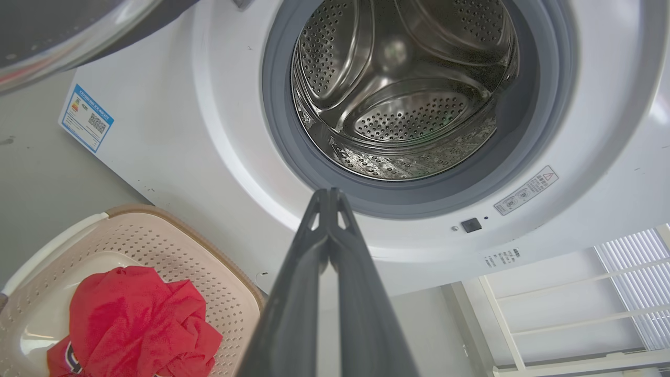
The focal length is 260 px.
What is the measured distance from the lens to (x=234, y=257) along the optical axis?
1.733 feet

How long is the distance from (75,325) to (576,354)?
8.948ft

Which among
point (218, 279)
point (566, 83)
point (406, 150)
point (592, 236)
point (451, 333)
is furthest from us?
point (451, 333)

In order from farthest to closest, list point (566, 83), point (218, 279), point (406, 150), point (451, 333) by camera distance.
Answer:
point (451, 333)
point (406, 150)
point (218, 279)
point (566, 83)

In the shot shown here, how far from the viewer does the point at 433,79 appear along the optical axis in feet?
2.09

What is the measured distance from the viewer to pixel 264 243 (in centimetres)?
47.7

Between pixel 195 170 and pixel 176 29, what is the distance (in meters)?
0.20

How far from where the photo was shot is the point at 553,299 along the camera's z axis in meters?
1.71

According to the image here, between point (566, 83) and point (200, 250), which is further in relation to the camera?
point (200, 250)

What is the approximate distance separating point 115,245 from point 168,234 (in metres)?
0.09

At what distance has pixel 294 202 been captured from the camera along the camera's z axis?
0.43 metres

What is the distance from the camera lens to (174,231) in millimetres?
390

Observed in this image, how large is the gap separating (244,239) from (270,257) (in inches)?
2.40

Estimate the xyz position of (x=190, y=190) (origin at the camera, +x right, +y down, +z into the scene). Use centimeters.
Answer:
(-23.9, 1.4, 43.5)

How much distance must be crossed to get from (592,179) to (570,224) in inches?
2.66

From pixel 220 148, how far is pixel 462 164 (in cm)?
36.1

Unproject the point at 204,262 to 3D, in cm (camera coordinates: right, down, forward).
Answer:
(-20.8, 13.1, 42.1)

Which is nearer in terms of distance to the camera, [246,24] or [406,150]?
[246,24]

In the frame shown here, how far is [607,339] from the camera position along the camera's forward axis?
1629mm

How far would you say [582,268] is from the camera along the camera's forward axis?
160.7 cm

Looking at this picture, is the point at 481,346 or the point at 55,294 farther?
the point at 481,346

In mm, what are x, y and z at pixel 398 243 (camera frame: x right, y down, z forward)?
(109, 102, 431)

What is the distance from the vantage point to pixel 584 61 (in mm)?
241
